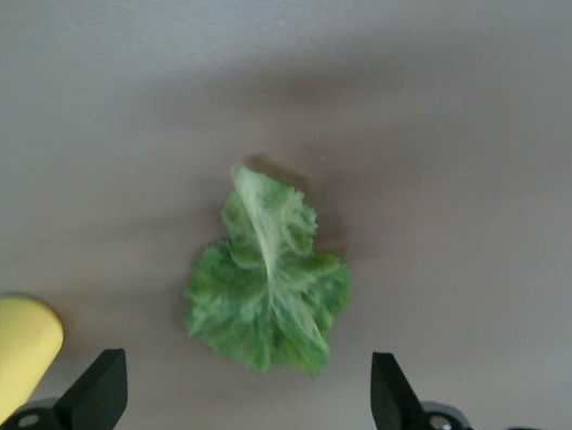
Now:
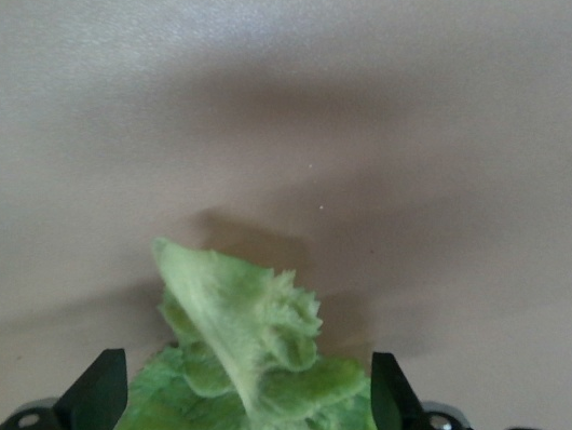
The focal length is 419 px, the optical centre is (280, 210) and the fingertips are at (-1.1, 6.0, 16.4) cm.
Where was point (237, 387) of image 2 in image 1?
[265, 260]
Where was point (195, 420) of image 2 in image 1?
[234, 285]
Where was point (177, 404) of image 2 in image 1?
[222, 276]
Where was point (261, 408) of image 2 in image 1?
[277, 277]
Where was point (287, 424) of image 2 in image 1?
[289, 292]
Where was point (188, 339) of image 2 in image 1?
[235, 232]
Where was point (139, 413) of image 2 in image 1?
[199, 279]
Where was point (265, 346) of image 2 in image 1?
[283, 237]
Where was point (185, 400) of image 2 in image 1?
[227, 273]
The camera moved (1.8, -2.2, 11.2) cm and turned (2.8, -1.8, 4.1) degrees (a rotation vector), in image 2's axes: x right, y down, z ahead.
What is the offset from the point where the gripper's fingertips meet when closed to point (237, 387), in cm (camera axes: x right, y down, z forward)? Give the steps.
In image 1: (265, 260)
Lens distortion: small
With the camera's turn undone = (265, 260) rotated by (-2.8, 1.8, -4.1) degrees = (282, 281)
Parallax in y = 281 - 387 = -106 px
Pixels from centre = 281 - 210 = 71 px
Depth = (focal length × move down - pixels from centre × move ahead) / parallax = (419 × (-2.2) - 71 × 11.2) / (-106) = (-921.8 - 795.2) / (-106) = -1717 / (-106) = 16.2 cm
Right of the camera = (x - centre x) × depth / focal length = (237 - 280) × 16.2 / 419 = -1.7 cm
Down from the camera = (y - centre y) × depth / focal length = (387 - 210) × 16.2 / 419 = 6.8 cm
Offset = (right, down, depth) - fingertips = (-1.7, 6.8, 16.2) - (-1.1, 6.0, 16.4) = (-0.6, 0.8, -0.2) cm
Between the fingers? yes
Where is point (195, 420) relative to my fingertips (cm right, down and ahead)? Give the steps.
In image 1: (234, 285)
Lens distortion: small
With the camera's turn undone = (234, 285) rotated by (-2.8, 1.8, -4.1) degrees = (253, 309)
Parallax in y = 309 - 420 = -111 px
Pixels from centre = 309 - 210 = 99 px
Depth = (focal length × move down - pixels from centre × move ahead) / parallax = (419 × (-2.2) - 99 × 11.2) / (-111) = (-921.8 - 1108.8) / (-111) = -2030.6 / (-111) = 18.3 cm
Right of the camera = (x - centre x) × depth / focal length = (195 - 280) × 18.3 / 419 = -3.7 cm
Down from the camera = (y - centre y) × depth / focal length = (420 - 210) × 18.3 / 419 = 9.2 cm
Offset = (right, down, depth) - fingertips = (-3.7, 9.2, 18.3) - (-1.1, 6.0, 16.4) = (-2.6, 3.2, 1.9) cm
Between the fingers? no
